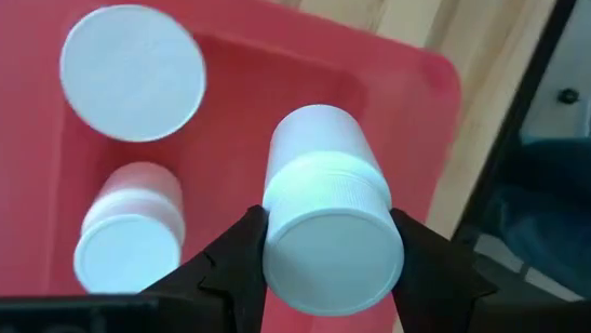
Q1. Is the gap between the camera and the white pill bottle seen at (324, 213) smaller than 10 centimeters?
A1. yes

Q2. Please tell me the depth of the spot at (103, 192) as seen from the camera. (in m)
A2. 0.14 meters

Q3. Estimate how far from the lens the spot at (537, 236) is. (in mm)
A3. 686 millimeters

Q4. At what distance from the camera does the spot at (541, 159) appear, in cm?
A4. 74 centimeters

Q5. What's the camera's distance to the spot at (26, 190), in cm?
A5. 17 centimeters

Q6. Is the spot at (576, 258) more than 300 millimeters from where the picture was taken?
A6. yes

